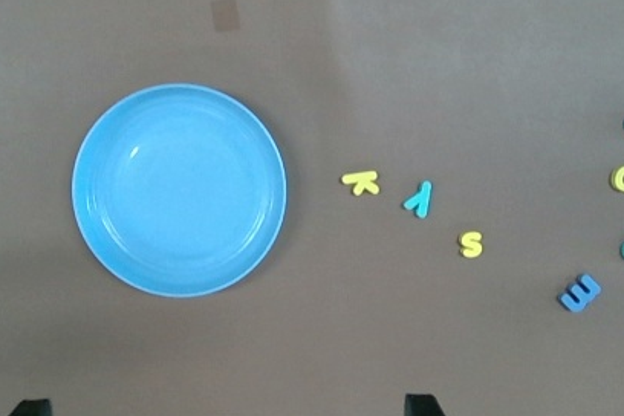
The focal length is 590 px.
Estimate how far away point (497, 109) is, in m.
0.568
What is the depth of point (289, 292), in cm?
58.2
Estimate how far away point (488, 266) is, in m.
0.582
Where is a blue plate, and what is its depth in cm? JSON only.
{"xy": [178, 185], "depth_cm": 56.5}
